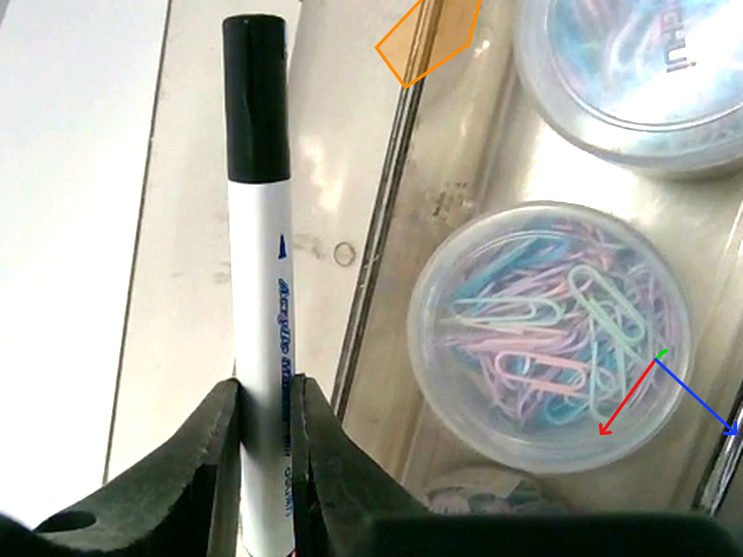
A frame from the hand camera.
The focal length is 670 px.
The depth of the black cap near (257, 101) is 0.120 m.
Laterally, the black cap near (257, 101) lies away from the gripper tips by 0.001 m left.
